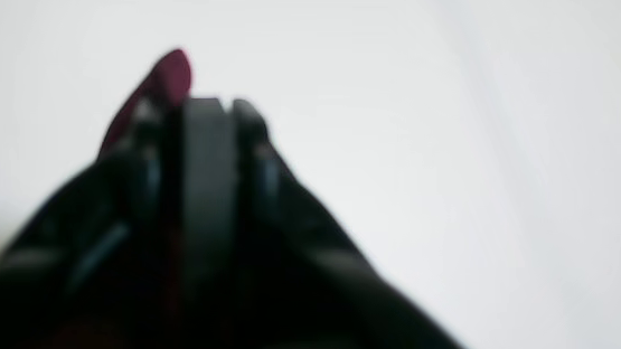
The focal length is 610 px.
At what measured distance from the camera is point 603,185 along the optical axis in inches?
12.17

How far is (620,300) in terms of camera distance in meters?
0.28

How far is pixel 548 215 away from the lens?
0.29 metres

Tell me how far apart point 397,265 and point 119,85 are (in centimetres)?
13.2

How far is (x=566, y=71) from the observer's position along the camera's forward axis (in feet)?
1.09

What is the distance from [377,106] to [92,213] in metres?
0.21

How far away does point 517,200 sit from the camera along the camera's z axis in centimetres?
28.7

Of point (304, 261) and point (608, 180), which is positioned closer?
point (304, 261)

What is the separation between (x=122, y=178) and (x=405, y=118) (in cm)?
20.7

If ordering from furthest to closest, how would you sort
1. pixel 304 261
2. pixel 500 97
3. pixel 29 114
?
pixel 500 97 → pixel 29 114 → pixel 304 261

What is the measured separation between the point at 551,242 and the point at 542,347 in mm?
47

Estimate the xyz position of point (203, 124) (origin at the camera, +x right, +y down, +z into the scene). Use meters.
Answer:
(-0.018, -0.008, 0.101)

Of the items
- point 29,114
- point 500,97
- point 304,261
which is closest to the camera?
point 304,261

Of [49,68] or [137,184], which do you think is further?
[49,68]

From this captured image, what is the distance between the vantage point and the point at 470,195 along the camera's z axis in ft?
0.91

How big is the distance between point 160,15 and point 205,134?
177 millimetres

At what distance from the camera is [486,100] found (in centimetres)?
30.5

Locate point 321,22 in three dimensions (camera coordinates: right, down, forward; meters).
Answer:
(0.003, -0.070, 0.289)

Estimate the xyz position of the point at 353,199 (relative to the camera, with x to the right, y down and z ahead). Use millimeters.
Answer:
(15, 10, 255)

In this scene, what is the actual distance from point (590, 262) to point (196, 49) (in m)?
0.19

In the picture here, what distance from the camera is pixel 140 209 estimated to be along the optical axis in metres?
0.09

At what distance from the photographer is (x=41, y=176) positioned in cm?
20.9
